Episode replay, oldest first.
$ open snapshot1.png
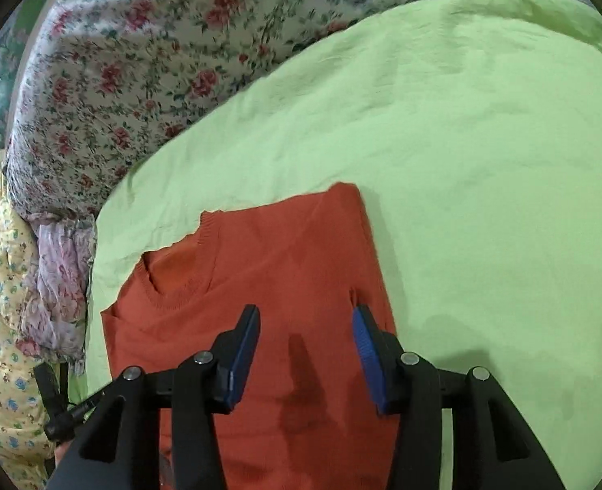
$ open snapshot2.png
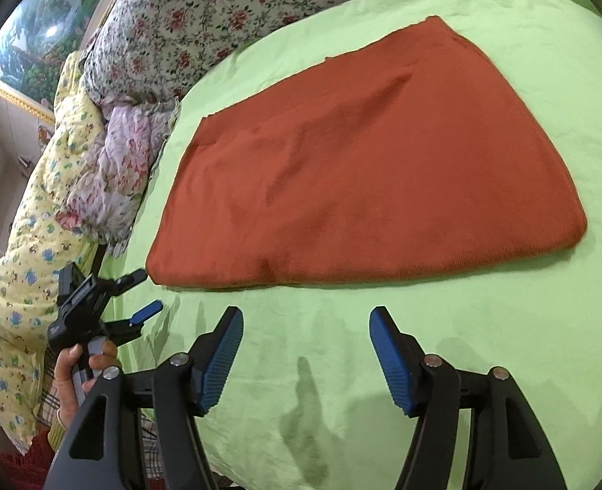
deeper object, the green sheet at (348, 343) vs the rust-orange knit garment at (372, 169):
the rust-orange knit garment
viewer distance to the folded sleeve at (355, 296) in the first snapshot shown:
15.6cm
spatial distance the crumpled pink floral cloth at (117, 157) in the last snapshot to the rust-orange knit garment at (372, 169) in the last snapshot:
61.2cm
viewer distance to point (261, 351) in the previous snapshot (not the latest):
18.7cm
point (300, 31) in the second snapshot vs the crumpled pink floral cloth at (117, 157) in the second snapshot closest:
point (300, 31) in the second snapshot
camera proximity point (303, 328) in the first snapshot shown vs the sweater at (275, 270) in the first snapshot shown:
point (303, 328) in the first snapshot shown
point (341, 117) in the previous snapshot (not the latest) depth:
21.4cm
